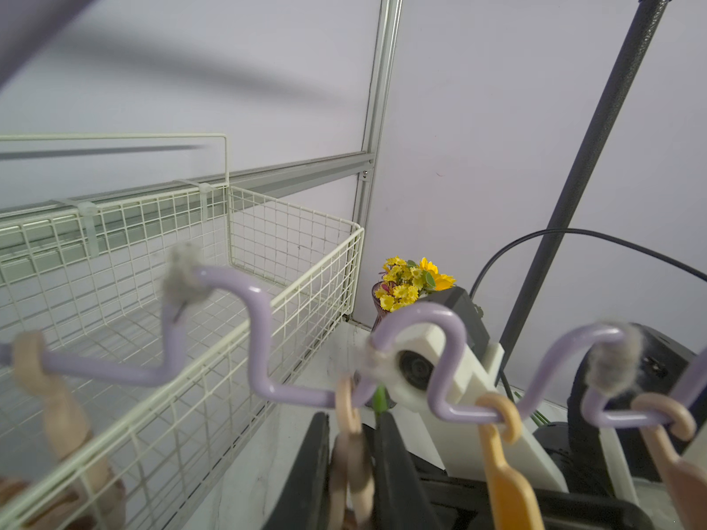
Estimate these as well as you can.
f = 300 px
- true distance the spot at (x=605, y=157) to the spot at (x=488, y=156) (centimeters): 18.7
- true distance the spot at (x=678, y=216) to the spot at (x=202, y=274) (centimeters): 73.6
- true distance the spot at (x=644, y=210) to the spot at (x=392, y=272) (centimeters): 46.0
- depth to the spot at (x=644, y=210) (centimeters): 51.8
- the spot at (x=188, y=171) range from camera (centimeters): 27.8
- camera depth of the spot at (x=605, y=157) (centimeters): 51.5
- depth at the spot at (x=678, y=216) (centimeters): 50.3
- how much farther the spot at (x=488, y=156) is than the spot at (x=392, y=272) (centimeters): 10.1
